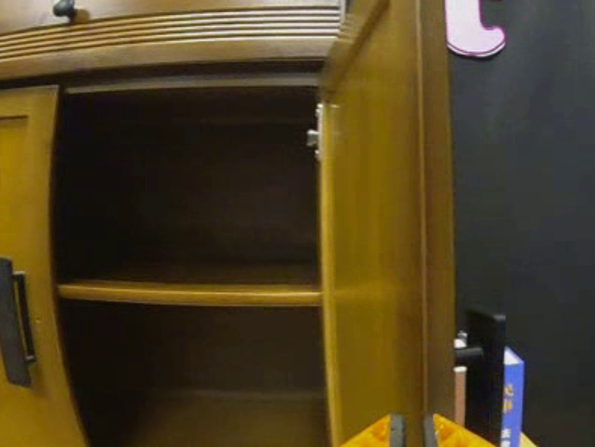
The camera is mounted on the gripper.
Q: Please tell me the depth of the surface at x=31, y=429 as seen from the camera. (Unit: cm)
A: 46.2 cm.
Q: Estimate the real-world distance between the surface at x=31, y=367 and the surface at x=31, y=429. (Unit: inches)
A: 3.9 in.
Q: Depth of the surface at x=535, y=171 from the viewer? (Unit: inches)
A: 34.4 in.
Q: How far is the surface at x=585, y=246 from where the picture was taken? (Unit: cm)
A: 85.6 cm.
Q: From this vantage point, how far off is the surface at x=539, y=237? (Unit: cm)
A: 87.1 cm.
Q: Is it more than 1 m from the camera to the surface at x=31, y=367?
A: Nope.
